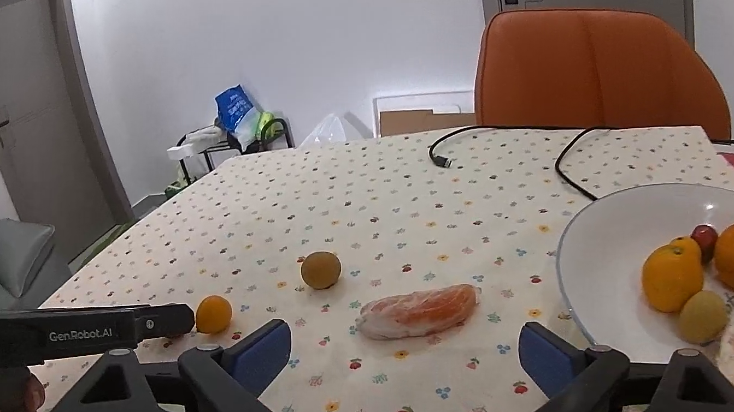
Scanning the photo from the right edge inward, does the brown-green round fruit at column 320, row 270 show up earlier than the orange at column 672, row 275?
A. no B. yes
Answer: A
If a spotlight sweeping sideways lit the orange at column 672, row 275 first and then the peeled pomelo segment at column 414, row 314, which way was it moving, right or left?
A. right B. left
Answer: B
